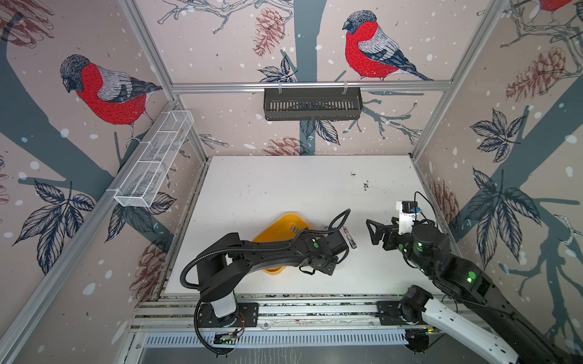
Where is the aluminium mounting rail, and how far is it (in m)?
(155, 313), 0.766 m
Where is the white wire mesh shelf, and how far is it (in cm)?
(140, 184), 72.2 cm
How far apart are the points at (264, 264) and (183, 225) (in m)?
0.711
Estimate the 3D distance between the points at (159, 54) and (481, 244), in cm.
140.9
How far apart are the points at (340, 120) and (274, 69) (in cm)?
40.4
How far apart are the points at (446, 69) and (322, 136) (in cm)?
60.1
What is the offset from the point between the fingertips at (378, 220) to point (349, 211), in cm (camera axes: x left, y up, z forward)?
9.5, 2.9, -1.0
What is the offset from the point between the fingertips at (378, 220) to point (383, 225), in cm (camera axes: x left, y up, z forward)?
2.5, 0.7, -10.1
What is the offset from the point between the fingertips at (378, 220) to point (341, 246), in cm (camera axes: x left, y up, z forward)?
13.2, -6.3, -6.1
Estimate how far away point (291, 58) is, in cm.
89.0
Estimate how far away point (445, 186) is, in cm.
100.7
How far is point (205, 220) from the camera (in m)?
0.983
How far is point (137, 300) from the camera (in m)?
0.769
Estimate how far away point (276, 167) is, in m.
1.239
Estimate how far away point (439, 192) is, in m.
1.058
